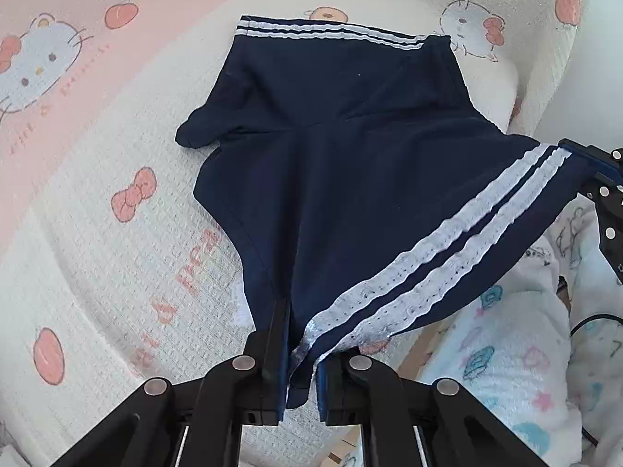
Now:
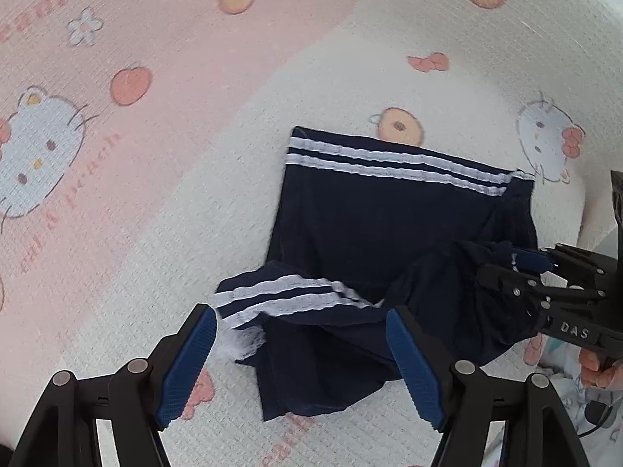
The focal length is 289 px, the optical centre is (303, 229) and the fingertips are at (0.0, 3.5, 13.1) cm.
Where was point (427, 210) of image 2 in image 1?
[345, 55]
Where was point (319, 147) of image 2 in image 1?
[260, 25]
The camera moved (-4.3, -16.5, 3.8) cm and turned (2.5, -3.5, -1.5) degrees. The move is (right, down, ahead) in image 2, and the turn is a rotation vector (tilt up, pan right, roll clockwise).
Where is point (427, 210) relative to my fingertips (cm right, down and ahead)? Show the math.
In image 1: (345, 55)
Lens distortion: too large to triangulate
Depth ≈ 24.5 cm
Right of the camera ≈ 11.3 cm
Down from the camera ≈ -1.7 cm
Offset = (right, down, depth) − fingertips = (11.3, -1.7, 24.5) − (0.0, 3.5, 13.1) = (11.3, -5.2, 11.4) cm
Between the fingers? no
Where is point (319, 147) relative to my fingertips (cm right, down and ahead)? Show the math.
In image 1: (260, 25)
Lens distortion: too large to triangulate
Depth ≈ 26.8 cm
Right of the camera ≈ 1.6 cm
Down from the camera ≈ -7.9 cm
Offset = (right, down, depth) − fingertips = (1.6, -7.9, 26.8) − (0.0, 3.5, 13.1) = (1.6, -11.4, 13.7) cm
Between the fingers? no
